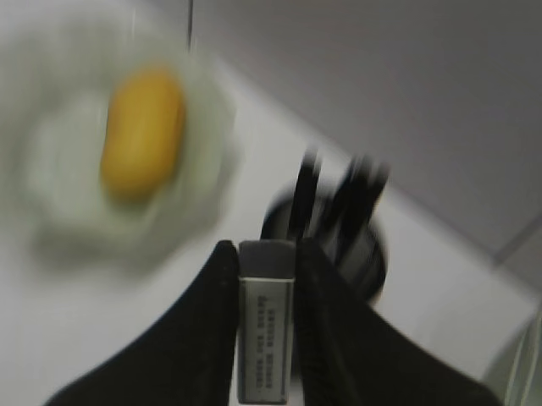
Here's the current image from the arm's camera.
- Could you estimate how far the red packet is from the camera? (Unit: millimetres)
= not found
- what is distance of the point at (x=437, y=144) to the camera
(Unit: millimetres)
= 354
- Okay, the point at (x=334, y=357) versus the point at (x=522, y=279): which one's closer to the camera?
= point at (x=334, y=357)
